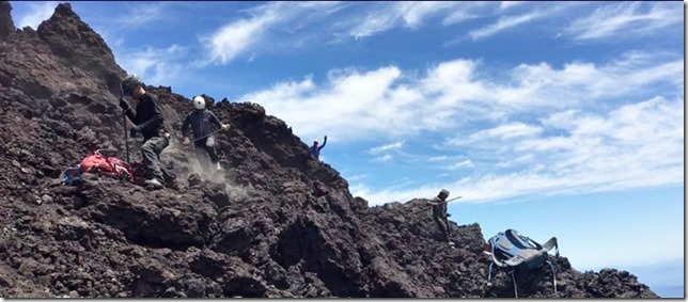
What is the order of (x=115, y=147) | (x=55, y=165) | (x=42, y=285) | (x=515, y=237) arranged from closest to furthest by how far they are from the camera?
(x=42, y=285), (x=55, y=165), (x=115, y=147), (x=515, y=237)

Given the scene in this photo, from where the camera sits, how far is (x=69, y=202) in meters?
10.4

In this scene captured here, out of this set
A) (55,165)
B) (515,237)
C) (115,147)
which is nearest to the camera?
(55,165)

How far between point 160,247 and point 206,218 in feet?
3.08

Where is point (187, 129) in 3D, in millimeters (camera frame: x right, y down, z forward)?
(-3435, -469, 14797)

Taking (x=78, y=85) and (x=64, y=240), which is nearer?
(x=64, y=240)

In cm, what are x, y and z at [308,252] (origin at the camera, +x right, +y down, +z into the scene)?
(-66, 188, 1251)

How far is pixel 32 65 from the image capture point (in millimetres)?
15031

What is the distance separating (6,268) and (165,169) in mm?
4254

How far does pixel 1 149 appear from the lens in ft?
36.8

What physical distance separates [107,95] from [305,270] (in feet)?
22.6

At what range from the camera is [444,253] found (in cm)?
1773

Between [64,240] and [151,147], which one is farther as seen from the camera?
[151,147]

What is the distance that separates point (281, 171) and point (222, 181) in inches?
107

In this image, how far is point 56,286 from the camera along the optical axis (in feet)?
28.0

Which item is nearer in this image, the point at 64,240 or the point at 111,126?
the point at 64,240

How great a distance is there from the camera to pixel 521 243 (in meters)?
16.5

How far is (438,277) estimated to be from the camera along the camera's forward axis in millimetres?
16203

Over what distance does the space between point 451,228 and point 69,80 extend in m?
11.4

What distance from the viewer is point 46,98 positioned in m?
14.2

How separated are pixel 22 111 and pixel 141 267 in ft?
17.9

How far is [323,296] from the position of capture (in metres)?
11.7

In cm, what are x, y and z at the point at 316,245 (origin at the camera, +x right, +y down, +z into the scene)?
(-51, 177, 1258)
